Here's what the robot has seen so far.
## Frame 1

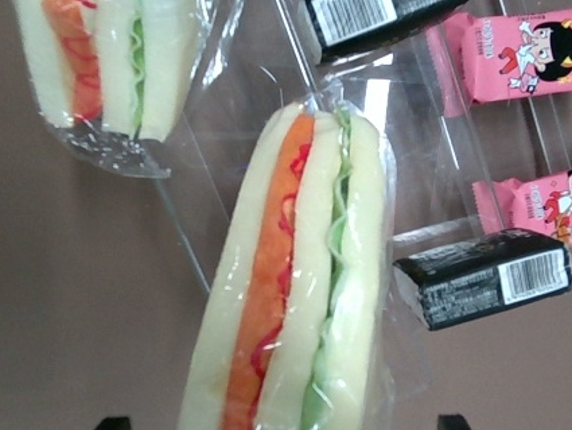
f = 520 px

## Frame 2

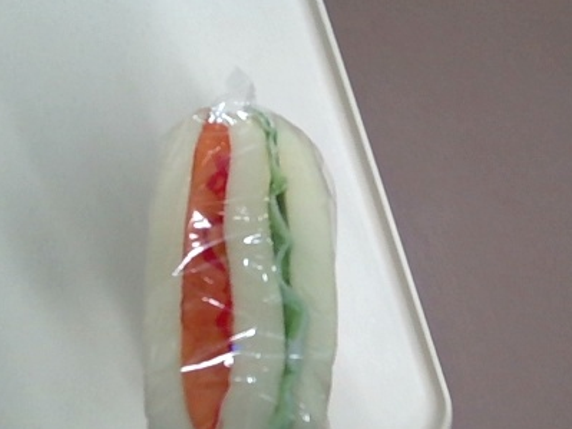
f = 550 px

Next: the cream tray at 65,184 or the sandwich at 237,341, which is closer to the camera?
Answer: The sandwich
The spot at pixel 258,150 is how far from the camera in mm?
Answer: 162 mm
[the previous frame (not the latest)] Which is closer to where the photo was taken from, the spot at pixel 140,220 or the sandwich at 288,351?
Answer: The sandwich at 288,351
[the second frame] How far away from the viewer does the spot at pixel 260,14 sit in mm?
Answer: 294 mm
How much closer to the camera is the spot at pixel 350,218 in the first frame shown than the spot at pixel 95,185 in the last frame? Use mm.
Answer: 119 mm
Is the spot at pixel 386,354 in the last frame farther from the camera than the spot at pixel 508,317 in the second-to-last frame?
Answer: No
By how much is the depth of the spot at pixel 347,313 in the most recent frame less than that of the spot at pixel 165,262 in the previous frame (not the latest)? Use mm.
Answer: 65 mm
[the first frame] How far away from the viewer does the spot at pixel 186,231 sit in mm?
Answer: 366 mm
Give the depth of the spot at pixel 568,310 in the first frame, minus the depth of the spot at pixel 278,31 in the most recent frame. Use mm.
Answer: 93 mm
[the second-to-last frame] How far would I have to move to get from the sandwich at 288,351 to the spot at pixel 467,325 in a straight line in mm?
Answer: 279 mm
